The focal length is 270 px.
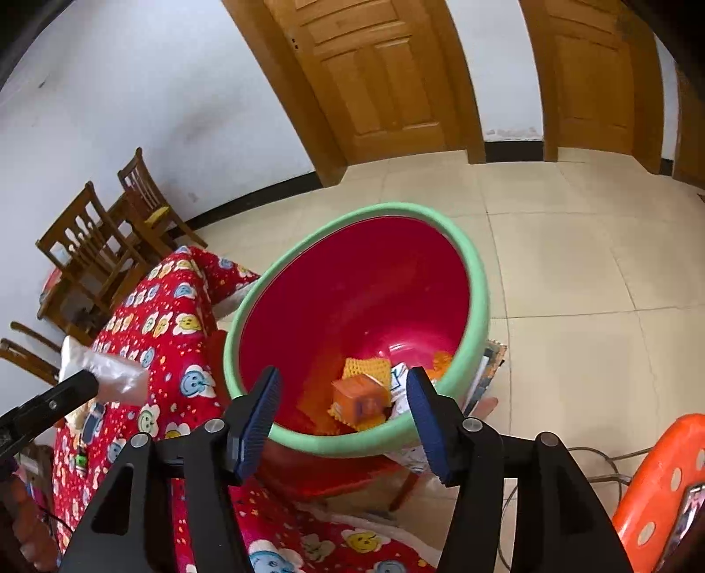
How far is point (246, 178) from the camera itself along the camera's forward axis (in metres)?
1.662

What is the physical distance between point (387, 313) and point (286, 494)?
284 mm

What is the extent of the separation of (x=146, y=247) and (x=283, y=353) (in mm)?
1490

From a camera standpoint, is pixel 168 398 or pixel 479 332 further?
pixel 168 398

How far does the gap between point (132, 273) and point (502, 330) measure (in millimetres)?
1611

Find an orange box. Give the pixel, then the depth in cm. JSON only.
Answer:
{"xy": [359, 399], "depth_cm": 35.5}

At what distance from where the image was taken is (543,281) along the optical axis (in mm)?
708

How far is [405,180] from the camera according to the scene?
1.331 metres

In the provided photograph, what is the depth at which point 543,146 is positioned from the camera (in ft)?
3.187

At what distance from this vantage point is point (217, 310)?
0.504m

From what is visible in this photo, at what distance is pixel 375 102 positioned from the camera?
126.4 cm

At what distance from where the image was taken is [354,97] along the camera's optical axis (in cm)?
126.0

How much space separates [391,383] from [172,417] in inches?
12.13

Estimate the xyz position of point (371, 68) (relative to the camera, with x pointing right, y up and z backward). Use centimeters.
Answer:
(13.8, 128.3, -108.6)

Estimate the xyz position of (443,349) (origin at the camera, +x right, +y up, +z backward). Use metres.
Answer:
(0.150, -0.073, -0.396)

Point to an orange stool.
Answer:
[661,476]

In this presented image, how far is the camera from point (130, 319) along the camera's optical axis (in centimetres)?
34.4

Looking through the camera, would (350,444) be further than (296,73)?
No

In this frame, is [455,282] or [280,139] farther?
[280,139]

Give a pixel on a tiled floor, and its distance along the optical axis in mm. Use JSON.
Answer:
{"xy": [573, 247], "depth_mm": 718}
